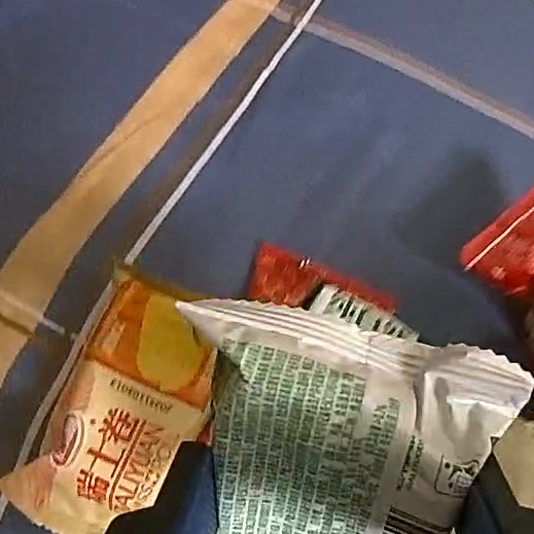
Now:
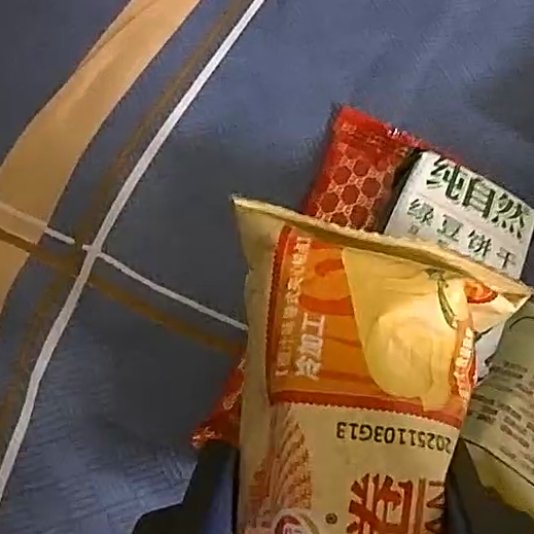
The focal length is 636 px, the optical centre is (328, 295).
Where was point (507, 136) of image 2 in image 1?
[415, 261]
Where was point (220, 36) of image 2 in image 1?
[187, 167]
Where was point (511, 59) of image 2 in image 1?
[427, 192]
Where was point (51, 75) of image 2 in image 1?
[48, 189]
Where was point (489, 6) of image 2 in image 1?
[412, 145]
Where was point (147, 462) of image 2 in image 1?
hidden
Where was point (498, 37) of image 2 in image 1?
[417, 173]
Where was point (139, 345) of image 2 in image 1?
hidden
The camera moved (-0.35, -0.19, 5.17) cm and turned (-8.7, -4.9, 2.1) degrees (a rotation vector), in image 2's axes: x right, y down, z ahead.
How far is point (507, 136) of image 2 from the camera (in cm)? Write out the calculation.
Same point in image 1: (415, 261)
Lens distortion: too large to triangulate
Depth by eye ≈ 22.6 cm
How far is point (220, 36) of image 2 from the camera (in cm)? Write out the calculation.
Same point in image 1: (187, 167)
Lens distortion: too large to triangulate
Depth by eye ≈ 21.8 cm
